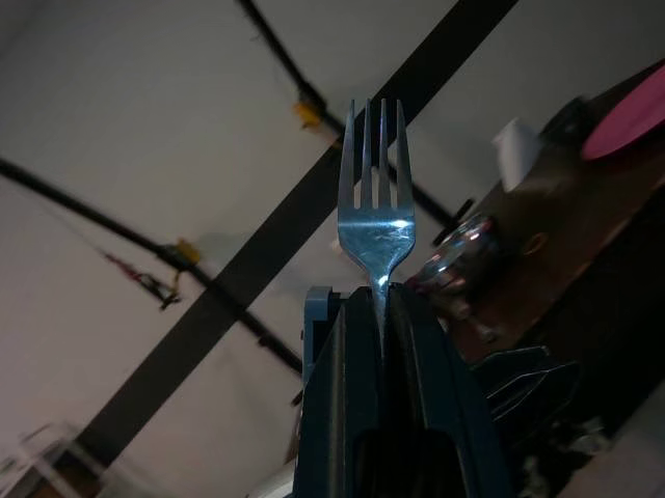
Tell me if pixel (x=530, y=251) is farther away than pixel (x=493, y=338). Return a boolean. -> True
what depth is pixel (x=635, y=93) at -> 59.4 centimetres
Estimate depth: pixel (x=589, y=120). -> 66.2 centimetres
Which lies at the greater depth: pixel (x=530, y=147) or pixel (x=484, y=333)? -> Pixel (x=530, y=147)
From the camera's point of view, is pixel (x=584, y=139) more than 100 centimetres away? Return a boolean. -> False
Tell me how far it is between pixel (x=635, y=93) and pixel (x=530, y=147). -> 24.6 centimetres
